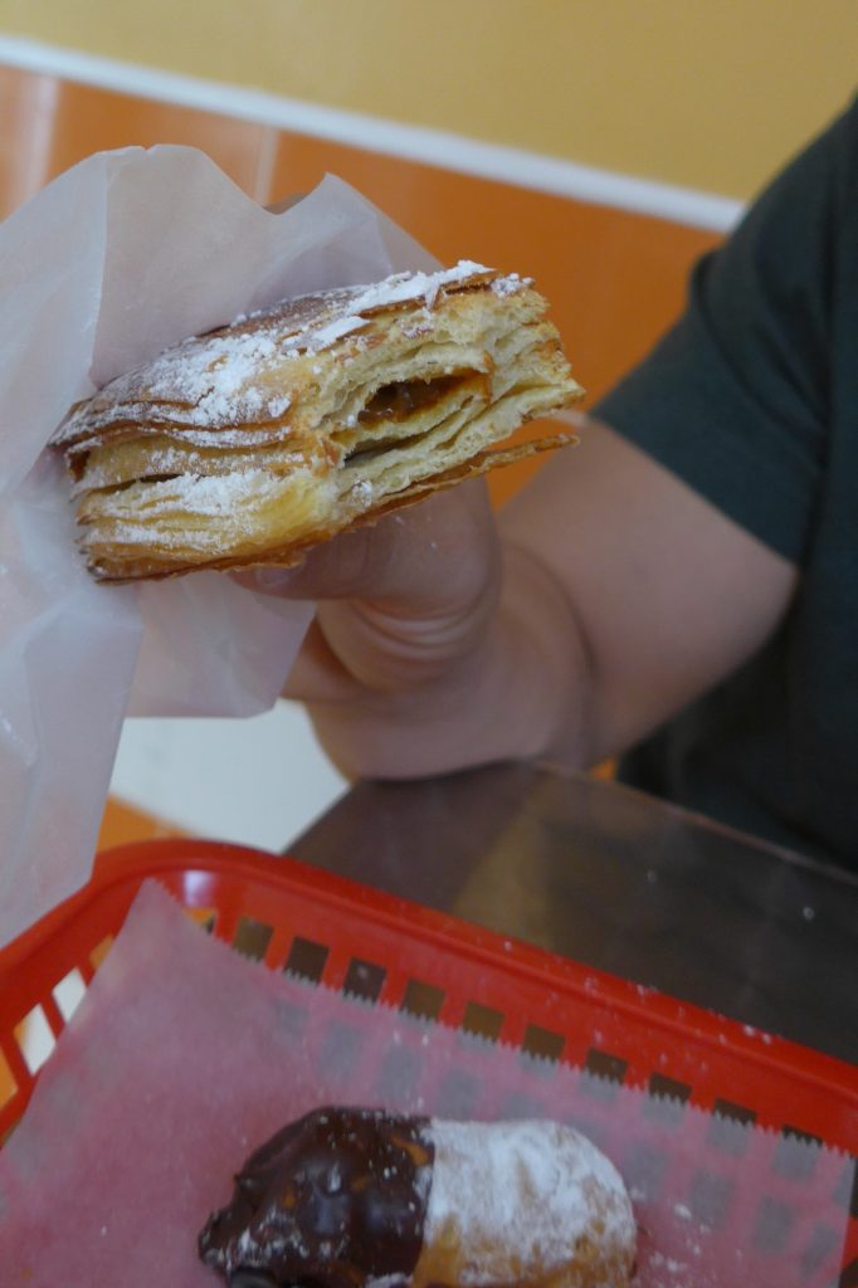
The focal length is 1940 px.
is point (x=161, y=692) nearer to camera compared to the pastry near (x=311, y=420)
A. No
B. Yes
Answer:
A
What's the camera depth reading for point (x=66, y=860)?
A. 28.0 inches
B. 8.4 inches
C. 15.3 inches
D. 51.3 inches
Answer:
C
From the viewpoint of this shot, is point (x=137, y=350) under 22 inches away?
A. No
B. Yes
Answer:
B
how far away is point (x=352, y=1035) from the camera in this shot
A. 16.5 inches
B. 26.6 inches
Answer:
A
How far does the pastry near (x=311, y=420) sit from point (x=66, y=860)?
A. 4.5 inches
B. 2.7 inches
C. 1.6 inches
Answer:
A
